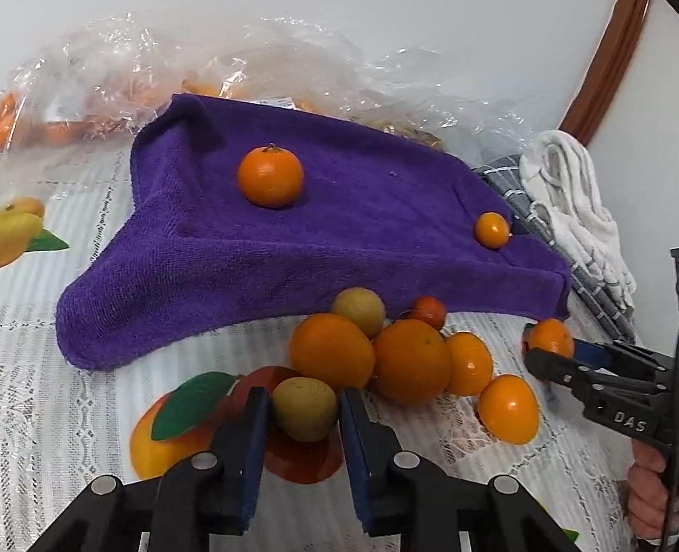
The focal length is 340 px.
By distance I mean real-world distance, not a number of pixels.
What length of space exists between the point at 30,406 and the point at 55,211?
0.417 ft

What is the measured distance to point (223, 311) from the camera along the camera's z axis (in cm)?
13.7

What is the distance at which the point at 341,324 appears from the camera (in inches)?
5.11

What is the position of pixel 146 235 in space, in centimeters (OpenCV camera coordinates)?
(-7.4, -1.7, 11.3)

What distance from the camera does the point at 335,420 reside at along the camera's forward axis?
0.108 meters

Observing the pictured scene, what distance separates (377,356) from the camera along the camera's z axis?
5.46 inches

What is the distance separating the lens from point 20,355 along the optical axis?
8.8cm

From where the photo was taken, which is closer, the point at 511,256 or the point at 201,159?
the point at 201,159

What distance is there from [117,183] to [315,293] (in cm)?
15.8

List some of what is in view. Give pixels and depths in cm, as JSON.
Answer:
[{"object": "purple towel", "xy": [336, 228], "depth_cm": 22.1}, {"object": "tangerine", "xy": [269, 175], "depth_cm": 19.2}, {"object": "yellow-green fruit", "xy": [305, 409], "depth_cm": 10.2}, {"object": "small orange", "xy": [492, 230], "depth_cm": 28.7}]

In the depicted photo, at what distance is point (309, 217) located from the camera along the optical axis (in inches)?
8.62

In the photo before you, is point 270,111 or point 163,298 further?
point 270,111

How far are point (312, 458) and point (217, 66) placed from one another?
326 mm

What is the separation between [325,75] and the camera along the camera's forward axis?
32.4 cm

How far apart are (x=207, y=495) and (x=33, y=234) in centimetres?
17.8

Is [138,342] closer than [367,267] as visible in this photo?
Yes

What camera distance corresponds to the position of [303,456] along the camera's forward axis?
113mm

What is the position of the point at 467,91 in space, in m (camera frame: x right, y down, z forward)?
(0.217, -0.307, 0.463)
